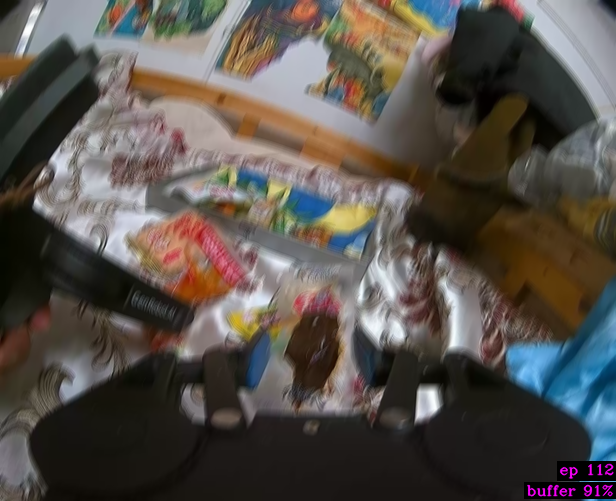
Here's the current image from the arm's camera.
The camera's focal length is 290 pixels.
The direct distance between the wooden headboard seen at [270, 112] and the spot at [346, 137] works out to 242 mm.
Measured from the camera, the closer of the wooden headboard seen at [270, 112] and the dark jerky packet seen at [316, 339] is the dark jerky packet.
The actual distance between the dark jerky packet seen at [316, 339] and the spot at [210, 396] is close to 74 mm.
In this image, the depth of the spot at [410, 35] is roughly 642 mm.
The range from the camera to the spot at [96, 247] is 246 mm.
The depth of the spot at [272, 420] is 56 mm.
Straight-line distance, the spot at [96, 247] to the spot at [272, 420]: 298 mm.
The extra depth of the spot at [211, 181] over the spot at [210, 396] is 499 mm.
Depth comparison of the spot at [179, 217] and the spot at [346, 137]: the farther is the spot at [346, 137].
